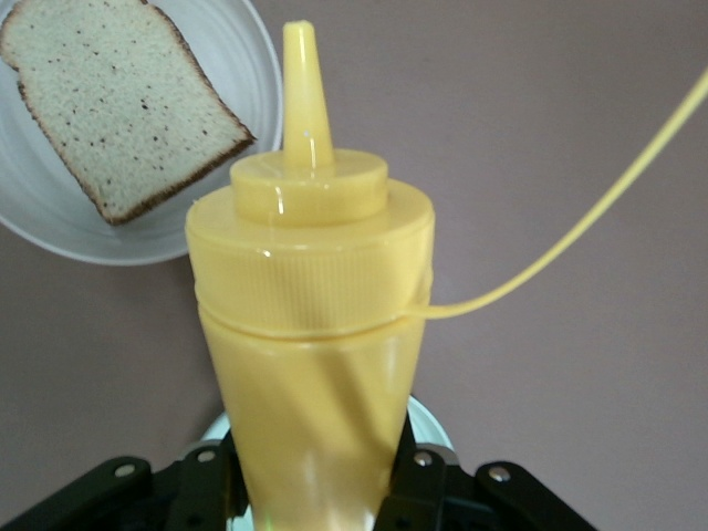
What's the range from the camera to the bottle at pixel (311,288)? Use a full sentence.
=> The z-distance from the camera to the bottle at pixel (311,288) is 8 centimetres.
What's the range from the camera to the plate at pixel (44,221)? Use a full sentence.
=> The z-distance from the camera to the plate at pixel (44,221) is 26 centimetres.
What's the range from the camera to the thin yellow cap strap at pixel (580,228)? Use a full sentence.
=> The z-distance from the camera to the thin yellow cap strap at pixel (580,228) is 33 centimetres.
